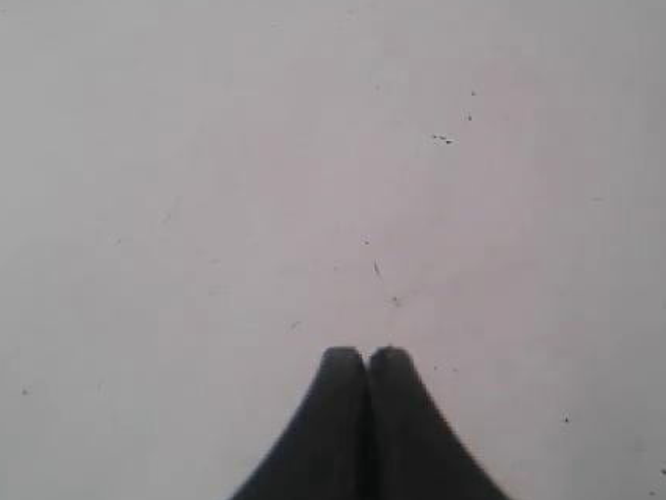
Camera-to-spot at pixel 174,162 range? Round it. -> 34 cm
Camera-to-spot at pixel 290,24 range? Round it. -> 39 cm
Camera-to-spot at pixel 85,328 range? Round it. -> 29 cm
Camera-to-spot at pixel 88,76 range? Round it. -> 39 cm
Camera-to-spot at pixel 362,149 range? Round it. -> 32 cm
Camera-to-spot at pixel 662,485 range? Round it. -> 22 cm
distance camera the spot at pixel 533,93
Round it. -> 33 cm
